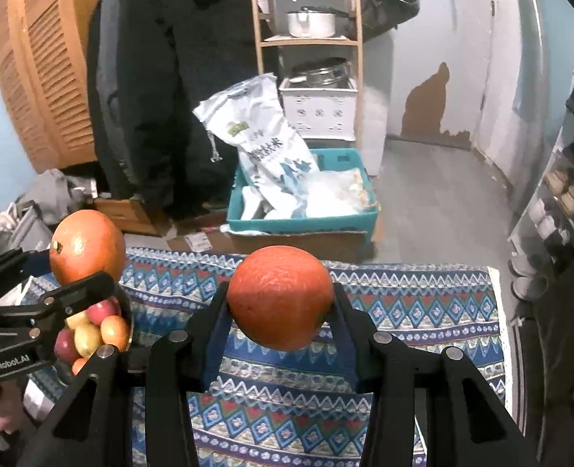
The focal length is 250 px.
What is the distance between the surface at 319,85 and the surface at 198,402, measured point to point?
[A] 33.8 in [B] 22.1 in
A
What is the distance between the surface at 464,214 and the surface at 440,126, measured point to point?
[A] 8.2 in [B] 28.3 in [C] 15.2 in
B
What is the distance between the surface at 304,59 and the surface at 279,54, measured point to point?
[A] 8.0 in [B] 3.9 in
B
Compare the surface at 440,126 with the surface at 464,214: which one is closer to the camera?
[A] the surface at 464,214 [B] the surface at 440,126
A
If I'm looking through this camera, how far away is the surface at 198,402?
[A] 19.2 in [B] 11.4 in
B
